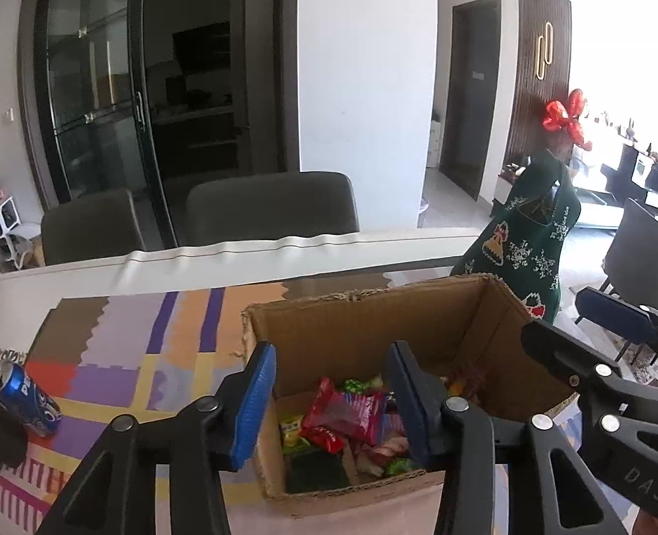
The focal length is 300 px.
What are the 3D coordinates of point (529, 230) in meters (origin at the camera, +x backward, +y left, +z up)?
(-0.291, -0.235, 0.044)

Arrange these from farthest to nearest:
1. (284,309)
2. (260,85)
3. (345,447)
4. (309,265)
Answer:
(260,85), (309,265), (345,447), (284,309)

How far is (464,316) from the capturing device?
0.925 feet

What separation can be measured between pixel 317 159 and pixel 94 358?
1.134 metres

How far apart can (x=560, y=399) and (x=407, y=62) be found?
1301 millimetres

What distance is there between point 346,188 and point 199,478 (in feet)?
1.995

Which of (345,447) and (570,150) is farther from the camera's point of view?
(570,150)

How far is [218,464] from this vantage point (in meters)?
0.061

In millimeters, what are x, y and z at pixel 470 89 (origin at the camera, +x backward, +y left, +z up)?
(-2641, -1595, 2025)

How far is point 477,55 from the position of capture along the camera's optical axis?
2.362m

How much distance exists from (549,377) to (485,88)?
3.389m

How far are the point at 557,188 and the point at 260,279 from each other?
47.4cm

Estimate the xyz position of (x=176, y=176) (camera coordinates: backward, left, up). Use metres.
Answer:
(-2.948, 1.736, 1.037)

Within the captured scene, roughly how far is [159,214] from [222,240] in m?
1.036

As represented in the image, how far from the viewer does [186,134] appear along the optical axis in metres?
2.729

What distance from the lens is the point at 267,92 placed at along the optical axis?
1171mm

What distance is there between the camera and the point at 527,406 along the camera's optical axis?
0.680ft

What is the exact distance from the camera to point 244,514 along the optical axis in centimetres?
20.0

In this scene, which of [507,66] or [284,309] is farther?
[507,66]

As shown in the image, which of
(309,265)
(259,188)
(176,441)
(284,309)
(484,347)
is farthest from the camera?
(259,188)

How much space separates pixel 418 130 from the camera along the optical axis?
121.0 centimetres

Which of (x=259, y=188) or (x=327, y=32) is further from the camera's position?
(x=327, y=32)

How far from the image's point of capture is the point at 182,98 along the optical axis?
2669mm
